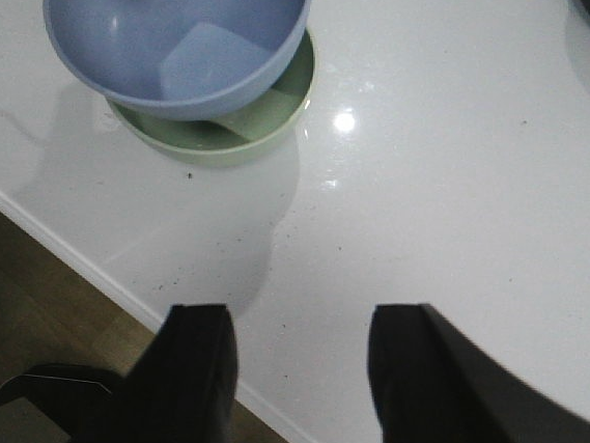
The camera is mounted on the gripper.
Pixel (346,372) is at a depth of 30.7cm.
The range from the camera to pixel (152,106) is 24.6cm.
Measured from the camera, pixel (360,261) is 33.2cm away.
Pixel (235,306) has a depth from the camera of 31.8cm.
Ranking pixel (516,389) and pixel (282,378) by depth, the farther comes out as pixel (282,378).
